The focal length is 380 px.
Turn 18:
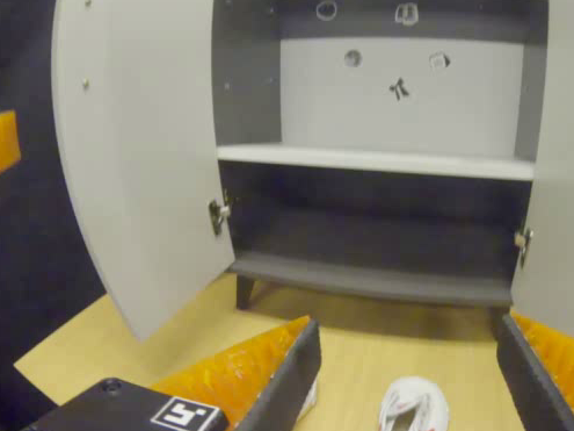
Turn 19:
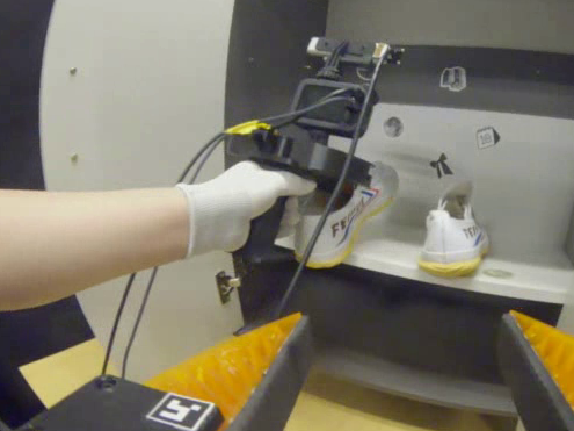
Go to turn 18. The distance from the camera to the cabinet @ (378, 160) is 0.469 m.
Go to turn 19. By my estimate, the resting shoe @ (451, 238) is 0.360 m from the camera.
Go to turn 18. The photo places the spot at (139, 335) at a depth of 0.426 m.
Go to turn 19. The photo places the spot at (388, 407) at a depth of 0.530 m.
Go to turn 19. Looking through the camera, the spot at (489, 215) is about 0.558 m away.
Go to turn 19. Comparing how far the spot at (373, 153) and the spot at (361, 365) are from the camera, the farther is the spot at (373, 153).
